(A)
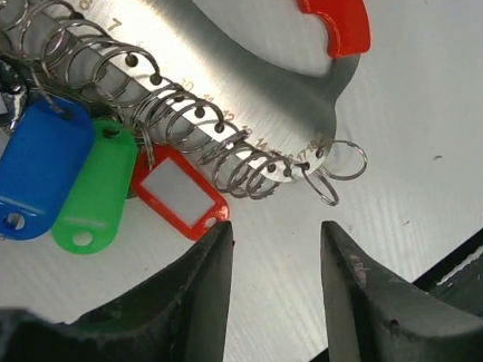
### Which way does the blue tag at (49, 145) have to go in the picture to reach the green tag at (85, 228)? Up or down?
down

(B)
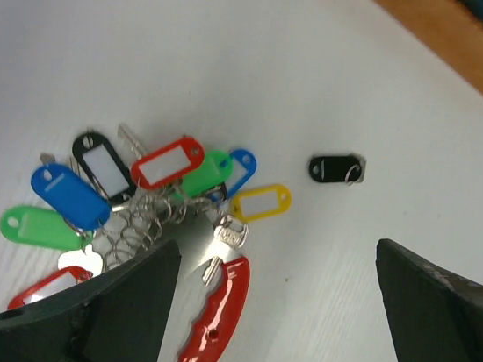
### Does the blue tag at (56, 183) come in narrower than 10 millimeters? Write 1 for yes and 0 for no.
0

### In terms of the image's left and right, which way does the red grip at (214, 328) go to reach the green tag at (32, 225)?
left

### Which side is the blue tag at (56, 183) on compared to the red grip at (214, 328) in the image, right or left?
left

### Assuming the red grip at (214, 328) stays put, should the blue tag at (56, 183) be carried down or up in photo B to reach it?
down

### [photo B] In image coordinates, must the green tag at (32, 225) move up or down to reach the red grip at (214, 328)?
down

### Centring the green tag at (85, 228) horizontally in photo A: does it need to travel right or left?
right

